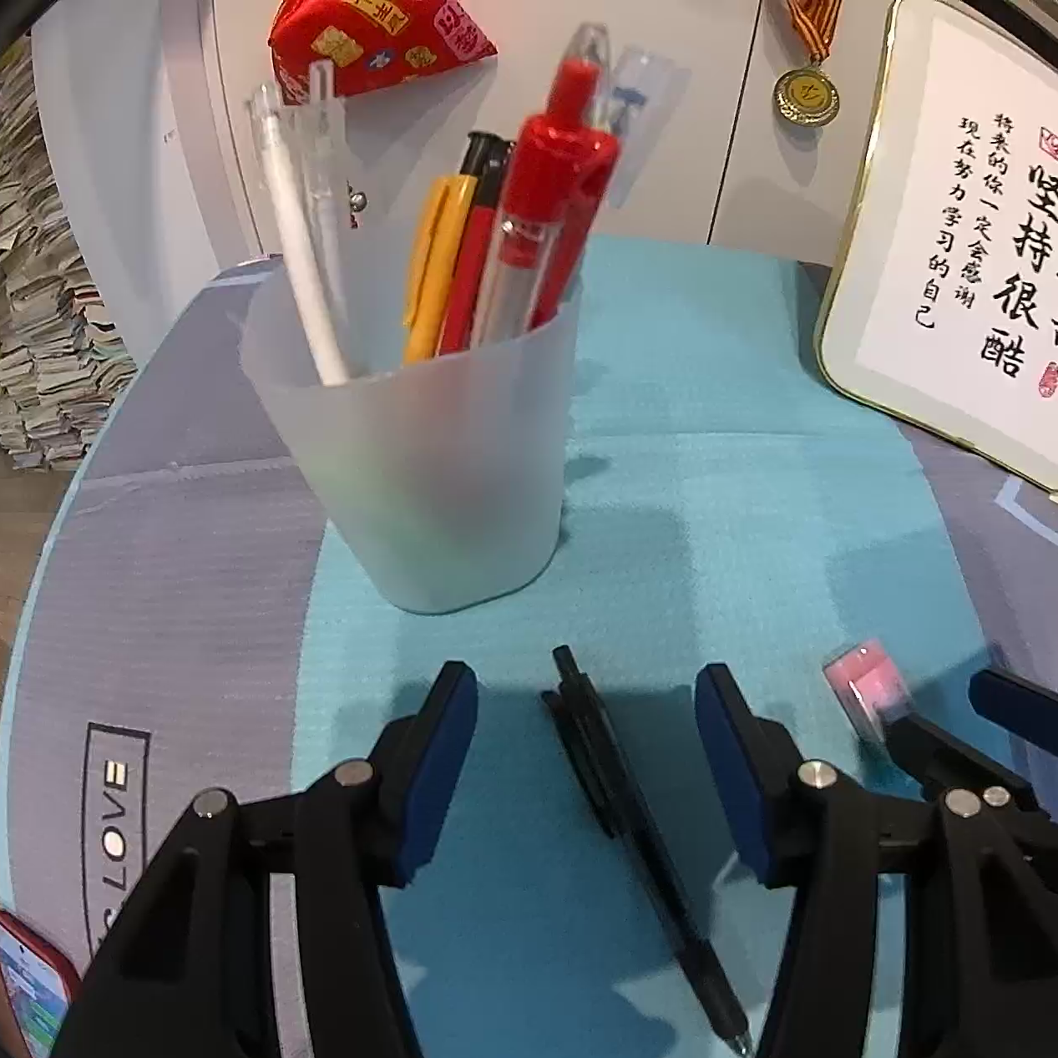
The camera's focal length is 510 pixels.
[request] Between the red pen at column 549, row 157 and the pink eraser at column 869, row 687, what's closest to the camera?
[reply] the red pen
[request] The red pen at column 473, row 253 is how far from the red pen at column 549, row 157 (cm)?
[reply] 5.9 centimeters
